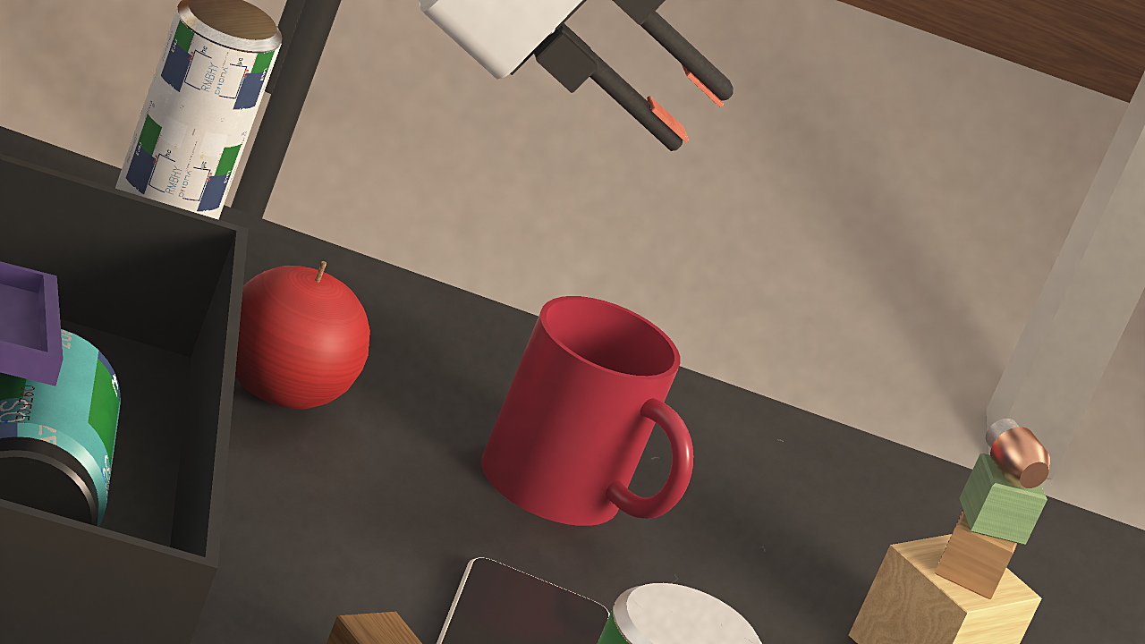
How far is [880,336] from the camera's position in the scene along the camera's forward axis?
12.376ft

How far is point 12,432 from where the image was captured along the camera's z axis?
1.697 meters

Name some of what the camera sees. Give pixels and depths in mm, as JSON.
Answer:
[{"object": "cube", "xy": [938, 603], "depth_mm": 1893}, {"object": "block", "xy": [974, 559], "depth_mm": 1892}]

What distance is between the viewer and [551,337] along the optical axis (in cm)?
190.3

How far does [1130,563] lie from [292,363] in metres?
0.479

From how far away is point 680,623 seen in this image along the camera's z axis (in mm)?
1645

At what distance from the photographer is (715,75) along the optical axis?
81.84 inches

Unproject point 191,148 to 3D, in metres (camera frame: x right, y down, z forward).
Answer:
(-0.184, -0.084, 1.968)

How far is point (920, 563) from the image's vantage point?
1905mm

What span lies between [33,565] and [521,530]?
330mm

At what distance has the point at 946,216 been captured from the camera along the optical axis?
406.4 centimetres

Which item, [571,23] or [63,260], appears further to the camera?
[571,23]

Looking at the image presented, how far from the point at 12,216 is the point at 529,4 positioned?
0.299 m

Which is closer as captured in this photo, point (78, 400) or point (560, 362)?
point (78, 400)

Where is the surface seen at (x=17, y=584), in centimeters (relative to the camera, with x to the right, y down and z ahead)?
(-22.5, 10.7, 165.0)

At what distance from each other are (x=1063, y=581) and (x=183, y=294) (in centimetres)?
47.6

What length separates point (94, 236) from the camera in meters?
1.906
